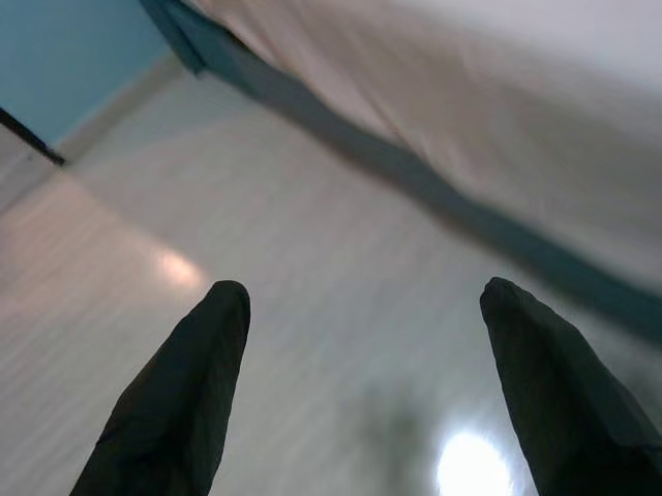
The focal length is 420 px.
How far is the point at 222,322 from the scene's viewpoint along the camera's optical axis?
82 millimetres

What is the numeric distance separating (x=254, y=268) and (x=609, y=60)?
66.2cm

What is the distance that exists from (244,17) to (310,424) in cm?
66.0

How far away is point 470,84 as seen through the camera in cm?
41.2

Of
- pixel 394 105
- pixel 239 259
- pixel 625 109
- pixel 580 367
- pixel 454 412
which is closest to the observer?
pixel 580 367

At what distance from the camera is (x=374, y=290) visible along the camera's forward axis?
0.760m

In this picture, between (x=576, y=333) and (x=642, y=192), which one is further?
(x=642, y=192)

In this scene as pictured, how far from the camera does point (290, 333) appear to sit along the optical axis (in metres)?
0.769

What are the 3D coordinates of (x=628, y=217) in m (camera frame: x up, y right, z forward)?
(0.027, 0.268, 0.384)

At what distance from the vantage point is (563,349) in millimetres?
74

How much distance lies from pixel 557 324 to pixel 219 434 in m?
0.067

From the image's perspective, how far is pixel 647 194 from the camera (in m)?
0.354

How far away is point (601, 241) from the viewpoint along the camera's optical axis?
429mm

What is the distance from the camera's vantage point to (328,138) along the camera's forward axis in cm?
88.3

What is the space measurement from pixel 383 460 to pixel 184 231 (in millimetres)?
609

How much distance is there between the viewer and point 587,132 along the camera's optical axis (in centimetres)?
35.5

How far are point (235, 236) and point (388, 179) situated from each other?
0.336 m

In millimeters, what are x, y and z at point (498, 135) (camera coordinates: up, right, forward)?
(115, 167, 434)

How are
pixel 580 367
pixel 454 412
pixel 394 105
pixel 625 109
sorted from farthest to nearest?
pixel 454 412 > pixel 394 105 > pixel 625 109 > pixel 580 367

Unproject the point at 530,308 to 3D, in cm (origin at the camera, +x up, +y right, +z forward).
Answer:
(-1.3, 4.0, 8.7)

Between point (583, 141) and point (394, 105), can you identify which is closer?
point (583, 141)

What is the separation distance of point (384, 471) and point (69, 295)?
0.773 meters
